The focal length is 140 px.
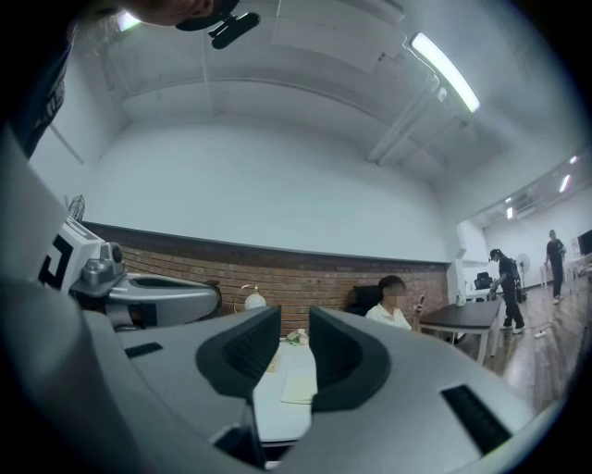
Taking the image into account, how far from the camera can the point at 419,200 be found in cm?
179.9

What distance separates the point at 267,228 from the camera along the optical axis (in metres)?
1.033

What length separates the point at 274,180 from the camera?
1175 millimetres

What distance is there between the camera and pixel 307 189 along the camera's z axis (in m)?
1.240

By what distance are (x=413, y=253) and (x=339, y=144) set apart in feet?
5.481

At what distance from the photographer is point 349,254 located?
1148mm

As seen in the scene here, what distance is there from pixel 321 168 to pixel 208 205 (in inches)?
44.85

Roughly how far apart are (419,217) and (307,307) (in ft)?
6.611

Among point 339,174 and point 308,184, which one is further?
point 339,174

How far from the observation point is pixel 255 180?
1.131m

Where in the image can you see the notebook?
(302, 384)

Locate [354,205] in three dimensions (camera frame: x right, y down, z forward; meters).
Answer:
(0.574, -0.320, 1.336)

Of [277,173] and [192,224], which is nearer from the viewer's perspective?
[192,224]

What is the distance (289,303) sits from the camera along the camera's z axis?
103.5cm

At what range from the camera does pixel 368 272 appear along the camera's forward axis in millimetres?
1298

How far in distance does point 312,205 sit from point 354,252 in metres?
0.559

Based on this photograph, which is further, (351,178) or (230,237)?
(351,178)

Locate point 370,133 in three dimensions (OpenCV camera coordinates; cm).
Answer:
(102.5, -147.2, 157.3)
